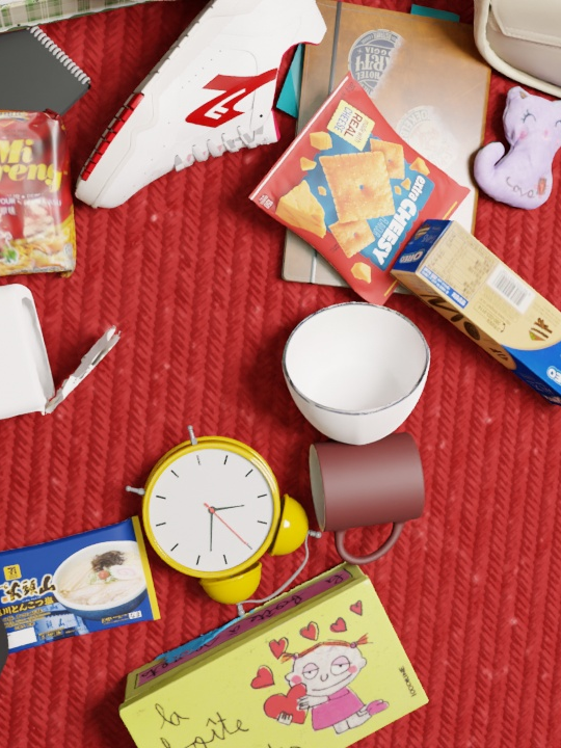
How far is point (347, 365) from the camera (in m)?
0.736
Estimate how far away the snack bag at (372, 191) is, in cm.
77.5
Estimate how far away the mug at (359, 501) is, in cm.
79.1
